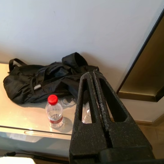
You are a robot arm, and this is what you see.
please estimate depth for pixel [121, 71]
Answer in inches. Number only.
31
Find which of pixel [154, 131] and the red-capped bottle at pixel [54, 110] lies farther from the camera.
pixel [154, 131]
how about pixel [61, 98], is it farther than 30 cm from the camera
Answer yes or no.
yes
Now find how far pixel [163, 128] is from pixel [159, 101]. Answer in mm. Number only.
747
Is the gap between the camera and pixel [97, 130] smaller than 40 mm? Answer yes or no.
no
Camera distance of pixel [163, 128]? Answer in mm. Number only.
1660
